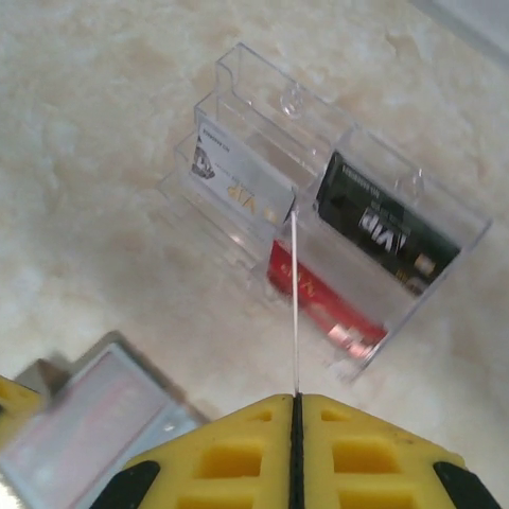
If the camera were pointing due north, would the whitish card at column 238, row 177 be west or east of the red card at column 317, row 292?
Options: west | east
west
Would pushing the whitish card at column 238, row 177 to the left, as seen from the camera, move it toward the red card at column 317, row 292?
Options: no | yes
no
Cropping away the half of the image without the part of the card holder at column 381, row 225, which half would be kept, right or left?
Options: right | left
right
